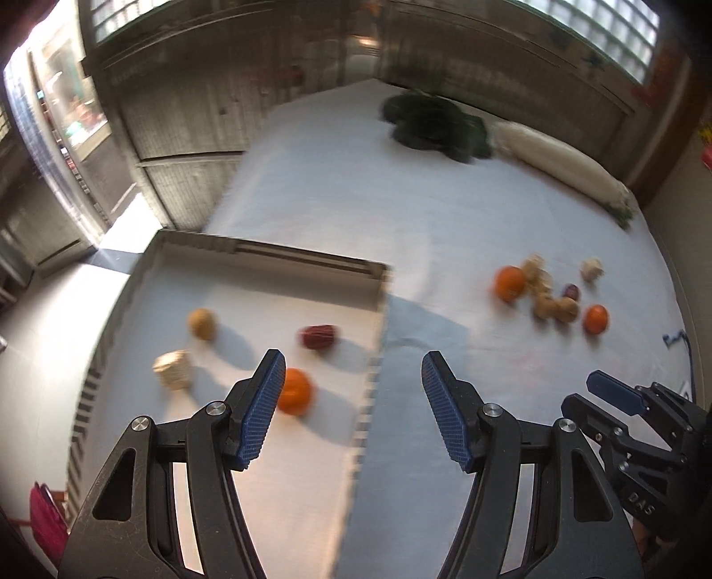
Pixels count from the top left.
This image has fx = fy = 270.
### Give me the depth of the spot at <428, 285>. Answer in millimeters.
235 millimeters

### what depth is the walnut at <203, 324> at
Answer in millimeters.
185 millimeters

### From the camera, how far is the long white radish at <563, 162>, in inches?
12.4 inches

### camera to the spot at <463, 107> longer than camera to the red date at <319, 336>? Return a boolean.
true

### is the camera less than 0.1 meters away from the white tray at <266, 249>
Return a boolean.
false

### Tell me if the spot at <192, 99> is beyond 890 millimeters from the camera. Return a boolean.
false

